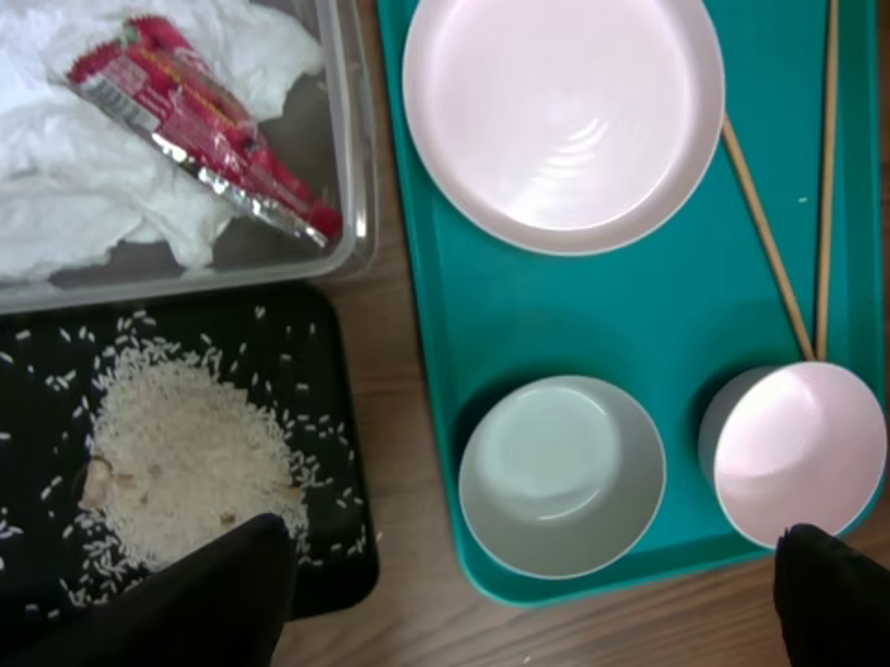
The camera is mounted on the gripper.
How much should the claw move across and up or down to aim at the wooden chopstick at 727,126 in mm? No need to be exact. Return JSON. Positive means right and up.
=> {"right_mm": 117, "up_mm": 24}
The white napkin at 60,188 on the left side of the tool? Return JSON.
=> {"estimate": true}
Looking at this photo, what's the depth of the white napkin at 60,188 in mm? No need to be exact. Return JSON.
=> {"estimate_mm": 295}
How far must I translate sideways so my jaws align with the white bowl at 562,480 in mm? No need to be exact. Return JSON. Positive means right.
=> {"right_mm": 16}
Along the gripper's pointing direction, would the white bowl at 562,480 lie beyond a 490mm advance? Return JSON.
=> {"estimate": false}
Compute the distance along the gripper's forward axis from the finger tips to the wooden chopstick at 727,126. (Unit: mm) No need to be exact. Return JSON.
=> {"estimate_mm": 320}
Vertically, in the gripper's view, how far is the white napkin at 60,188 from the jaws' center line in mm? No need to be exact. Return JSON. Count up as positive.
=> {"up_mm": 8}
